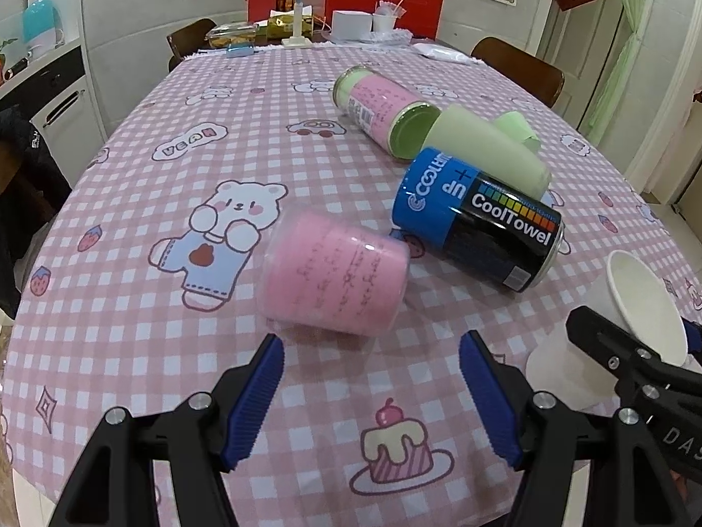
Prompt: For grasp planning: is the width of the pink cup at (334,280) more than 50 mm?
a: No
b: Yes
Response: b: Yes

Prompt: Along the camera's depth axis, is the pale green cup at (490,155) farther or closer than the pink cup at (334,280)?
a: closer
b: farther
Response: b: farther

Prompt: Relative to the pink cup at (334,280), is the pale green cup at (490,155) on the left or the right in the image?
a: right
b: left
Response: a: right

